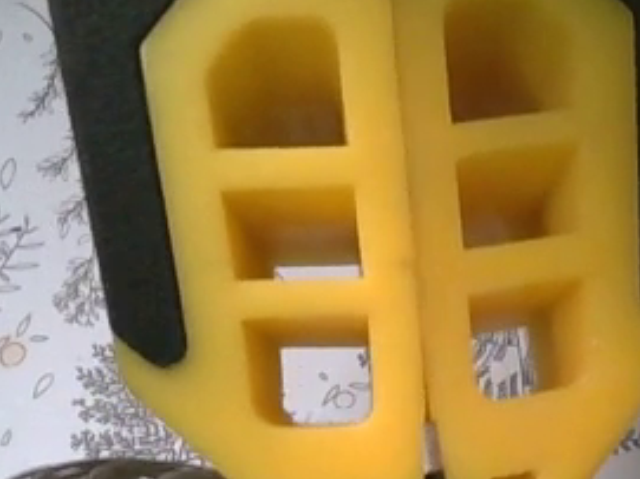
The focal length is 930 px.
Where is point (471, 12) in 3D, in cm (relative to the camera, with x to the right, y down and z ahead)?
(1.3, -1.8, 7.6)

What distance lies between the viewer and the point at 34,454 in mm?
275

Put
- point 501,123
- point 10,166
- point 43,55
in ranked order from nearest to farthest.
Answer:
point 501,123, point 10,166, point 43,55

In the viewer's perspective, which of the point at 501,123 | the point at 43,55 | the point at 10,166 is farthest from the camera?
the point at 43,55

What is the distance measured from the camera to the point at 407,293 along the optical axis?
0.255 ft

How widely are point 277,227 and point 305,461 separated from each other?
2.1 cm

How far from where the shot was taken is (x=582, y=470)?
3.17 inches

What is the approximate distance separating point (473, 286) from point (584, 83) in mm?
19

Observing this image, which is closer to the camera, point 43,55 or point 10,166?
point 10,166

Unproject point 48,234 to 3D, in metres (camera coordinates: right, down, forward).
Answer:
(-0.084, -0.001, 0.310)

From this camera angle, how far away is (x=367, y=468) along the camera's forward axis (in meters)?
0.08

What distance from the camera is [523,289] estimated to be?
0.259 ft

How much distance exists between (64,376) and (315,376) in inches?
2.90

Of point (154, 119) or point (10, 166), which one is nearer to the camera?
point (154, 119)

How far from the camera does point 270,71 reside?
0.08 m

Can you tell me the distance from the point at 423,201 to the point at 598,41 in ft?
0.06

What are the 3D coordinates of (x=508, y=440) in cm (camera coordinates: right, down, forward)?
(1.7, 1.8, 8.0)

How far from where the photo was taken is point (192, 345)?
0.08m

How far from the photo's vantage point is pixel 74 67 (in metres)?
0.08

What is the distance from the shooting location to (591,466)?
80mm

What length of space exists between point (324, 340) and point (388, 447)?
0.01 metres

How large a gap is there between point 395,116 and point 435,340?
19 millimetres
